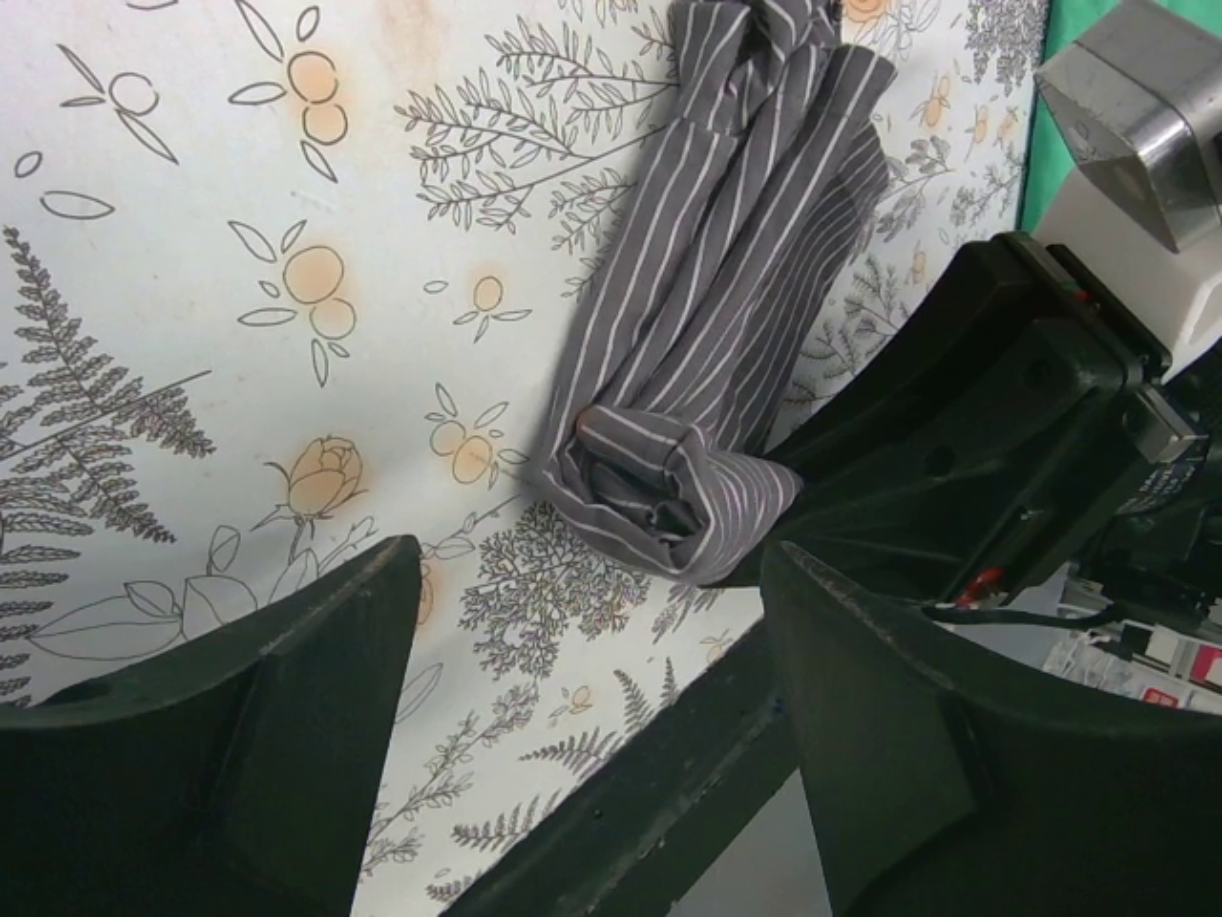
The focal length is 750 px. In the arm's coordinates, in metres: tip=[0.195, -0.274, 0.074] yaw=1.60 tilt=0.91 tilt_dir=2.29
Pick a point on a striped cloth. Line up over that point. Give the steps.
Striped cloth: at (760, 186)
Going straight down, the gripper lands at: (435, 483)
Gap right in the image: about 0.096 m
Gap up in the image: about 0.070 m
Image right, in the arm's axes = (cos(yaw), sin(yaw)) = (cos(1.60), sin(1.60)) = (-0.029, 1.000)
Image up, in the arm's axes = (-sin(yaw), cos(yaw)) = (-1.000, -0.029)
Move = gap right * image right + gap up * image up = 0.096 * (-0.029, 1.000) + 0.070 * (-1.000, -0.029) = (-0.073, 0.094) m
New position = tip + move = (0.195, -0.274) + (-0.073, 0.094) = (0.122, -0.180) m
Length of the move = sqrt((-0.073)^2 + 0.094^2) = 0.119 m
Lined up before the move (within 0.02 m)? 0.119 >= 0.02, so no
